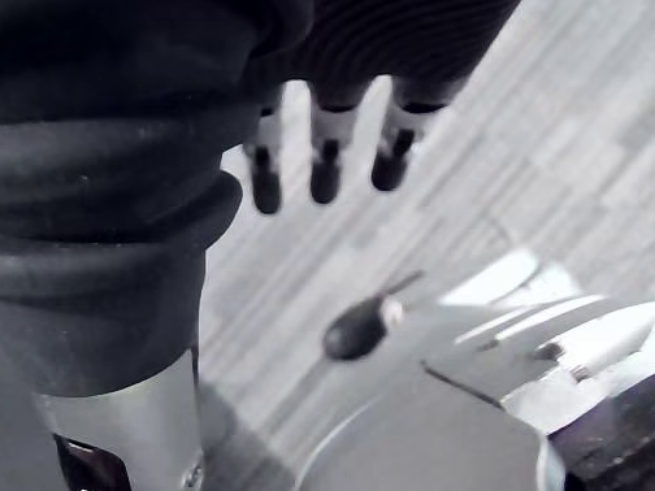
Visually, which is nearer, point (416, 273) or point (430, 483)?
point (430, 483)

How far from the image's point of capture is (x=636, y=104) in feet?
1.837

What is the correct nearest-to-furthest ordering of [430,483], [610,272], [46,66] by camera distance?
[46,66]
[430,483]
[610,272]

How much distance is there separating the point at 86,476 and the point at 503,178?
0.593 meters

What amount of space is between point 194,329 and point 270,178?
0.085 metres

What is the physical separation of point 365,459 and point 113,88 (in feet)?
0.414

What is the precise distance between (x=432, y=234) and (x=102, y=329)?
544mm

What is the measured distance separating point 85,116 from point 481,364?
161 mm

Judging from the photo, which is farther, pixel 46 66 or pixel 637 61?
pixel 637 61

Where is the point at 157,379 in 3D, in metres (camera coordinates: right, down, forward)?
(-0.035, 0.028, 0.078)

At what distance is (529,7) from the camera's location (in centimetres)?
60.0

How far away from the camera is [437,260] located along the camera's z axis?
0.568m

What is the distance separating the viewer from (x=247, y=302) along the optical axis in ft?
1.934

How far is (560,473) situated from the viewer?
11.6 cm

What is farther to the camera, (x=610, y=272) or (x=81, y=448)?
(x=610, y=272)

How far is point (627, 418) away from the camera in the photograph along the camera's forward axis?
4.94 inches

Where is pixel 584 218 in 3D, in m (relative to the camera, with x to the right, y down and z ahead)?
(0.337, -0.035, 0.551)

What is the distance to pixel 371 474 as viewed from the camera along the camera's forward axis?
122 millimetres

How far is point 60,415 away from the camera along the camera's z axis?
0.235 ft

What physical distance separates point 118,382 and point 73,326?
0.63 inches

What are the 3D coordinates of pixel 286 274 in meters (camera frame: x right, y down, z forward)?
(-0.063, 0.044, 0.588)

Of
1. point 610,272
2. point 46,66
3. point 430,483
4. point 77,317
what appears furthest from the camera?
point 610,272

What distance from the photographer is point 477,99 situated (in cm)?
59.4
